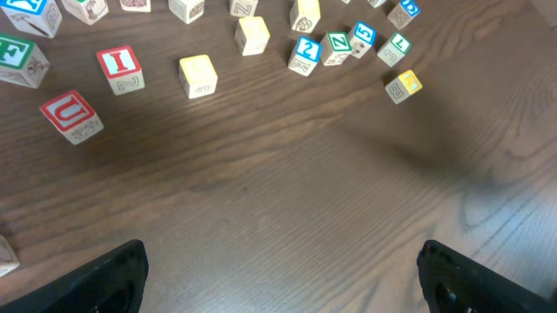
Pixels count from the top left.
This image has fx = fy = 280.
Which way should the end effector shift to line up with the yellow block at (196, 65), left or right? left
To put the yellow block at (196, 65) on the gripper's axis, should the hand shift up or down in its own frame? up
